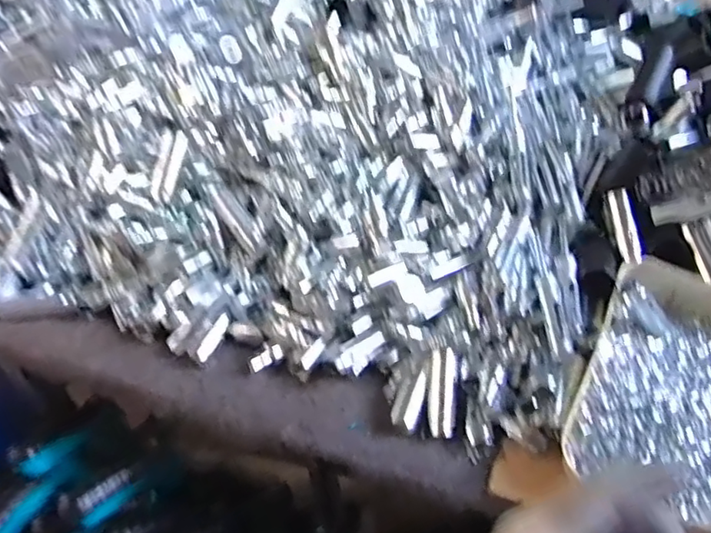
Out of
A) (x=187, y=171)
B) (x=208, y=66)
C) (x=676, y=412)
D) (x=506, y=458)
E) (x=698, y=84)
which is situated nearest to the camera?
(x=676, y=412)

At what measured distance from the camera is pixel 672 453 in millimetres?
422

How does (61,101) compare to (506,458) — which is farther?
(61,101)

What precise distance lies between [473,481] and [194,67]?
20.66 inches

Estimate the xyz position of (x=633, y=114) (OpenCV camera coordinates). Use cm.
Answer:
(26.5, -14.6, 54.3)

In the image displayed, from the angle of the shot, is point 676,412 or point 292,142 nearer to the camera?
point 676,412

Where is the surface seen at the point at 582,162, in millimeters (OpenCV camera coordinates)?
(227, -105, 579)

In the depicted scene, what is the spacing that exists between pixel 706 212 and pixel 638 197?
0.062 metres

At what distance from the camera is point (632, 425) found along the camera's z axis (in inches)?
17.40

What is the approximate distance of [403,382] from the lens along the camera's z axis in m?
0.539

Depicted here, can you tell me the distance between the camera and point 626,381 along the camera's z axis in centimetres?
47.2

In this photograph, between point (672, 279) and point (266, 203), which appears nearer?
point (672, 279)

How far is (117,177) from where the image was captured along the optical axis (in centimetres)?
66.8

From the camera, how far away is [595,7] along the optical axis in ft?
2.395

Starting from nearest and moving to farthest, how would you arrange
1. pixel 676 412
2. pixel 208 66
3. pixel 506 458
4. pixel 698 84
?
pixel 676 412 < pixel 506 458 < pixel 698 84 < pixel 208 66

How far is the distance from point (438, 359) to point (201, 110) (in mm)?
373

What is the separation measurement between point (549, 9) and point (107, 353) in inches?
24.80

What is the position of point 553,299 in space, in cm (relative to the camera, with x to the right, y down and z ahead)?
(17.0, 2.8, 49.8)

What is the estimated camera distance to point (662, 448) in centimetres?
42.6

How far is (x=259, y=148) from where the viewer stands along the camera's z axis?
640mm

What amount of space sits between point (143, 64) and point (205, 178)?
0.171 metres

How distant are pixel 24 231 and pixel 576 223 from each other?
0.555 metres

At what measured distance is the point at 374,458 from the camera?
51.4 centimetres
